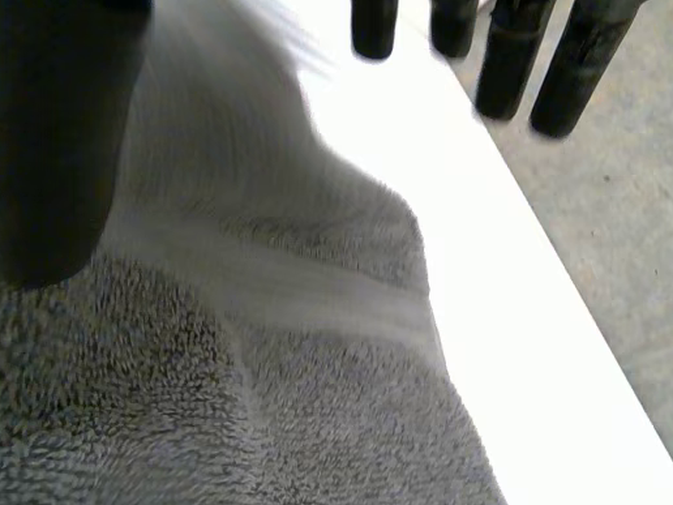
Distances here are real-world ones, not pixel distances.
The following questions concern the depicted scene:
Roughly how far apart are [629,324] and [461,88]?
16.30 inches

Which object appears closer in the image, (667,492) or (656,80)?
(667,492)

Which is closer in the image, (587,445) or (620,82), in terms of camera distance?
(587,445)

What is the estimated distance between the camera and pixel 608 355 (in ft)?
1.878

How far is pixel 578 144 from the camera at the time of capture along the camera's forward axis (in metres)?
0.659

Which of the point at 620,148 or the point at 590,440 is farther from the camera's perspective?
the point at 620,148

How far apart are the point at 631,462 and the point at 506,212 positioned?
0.285 m

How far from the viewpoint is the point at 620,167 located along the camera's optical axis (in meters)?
0.618

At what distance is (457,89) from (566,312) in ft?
1.243

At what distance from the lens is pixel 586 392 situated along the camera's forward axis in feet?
1.533

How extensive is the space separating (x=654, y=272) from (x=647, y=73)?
9.82 inches

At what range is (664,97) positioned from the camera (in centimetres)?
59.5

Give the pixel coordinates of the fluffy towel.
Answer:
(271, 420)

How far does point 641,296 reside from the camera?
57.9 centimetres

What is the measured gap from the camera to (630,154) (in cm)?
61.2

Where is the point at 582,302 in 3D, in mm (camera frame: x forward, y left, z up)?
(610, -297, -60)

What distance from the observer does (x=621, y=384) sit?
54.9 cm

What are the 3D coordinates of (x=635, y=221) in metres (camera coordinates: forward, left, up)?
(0.596, -0.358, 0.037)
